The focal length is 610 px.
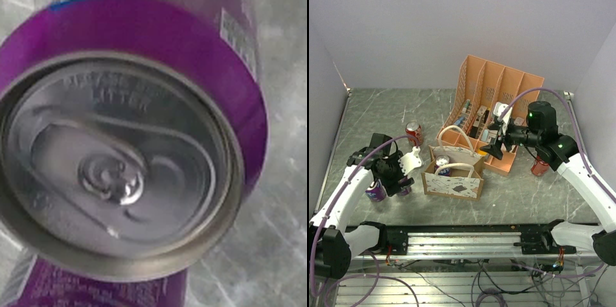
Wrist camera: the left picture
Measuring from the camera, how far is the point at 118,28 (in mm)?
113

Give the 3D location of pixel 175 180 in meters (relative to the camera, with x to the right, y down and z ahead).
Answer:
(0.004, 0.005, 0.121)

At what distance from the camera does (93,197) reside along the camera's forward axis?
127 millimetres

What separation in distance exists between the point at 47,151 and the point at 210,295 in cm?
18.6

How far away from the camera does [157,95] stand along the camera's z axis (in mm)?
113

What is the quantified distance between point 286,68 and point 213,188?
0.393 ft

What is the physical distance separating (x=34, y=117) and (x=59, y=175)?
0.045ft

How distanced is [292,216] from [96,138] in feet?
0.530

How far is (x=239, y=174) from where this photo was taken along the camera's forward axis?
0.119 metres

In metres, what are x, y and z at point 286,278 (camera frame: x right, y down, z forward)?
(0.060, 0.056, 0.279)

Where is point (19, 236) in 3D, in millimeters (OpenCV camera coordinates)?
(-29, 18, 134)

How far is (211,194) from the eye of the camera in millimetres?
121

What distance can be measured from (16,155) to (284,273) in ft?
0.602

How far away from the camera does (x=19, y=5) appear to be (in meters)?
0.227

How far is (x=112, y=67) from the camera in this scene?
0.112 meters

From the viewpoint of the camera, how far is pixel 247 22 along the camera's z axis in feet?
0.497

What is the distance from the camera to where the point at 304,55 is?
224 millimetres

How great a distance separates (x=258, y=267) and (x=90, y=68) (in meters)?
0.188
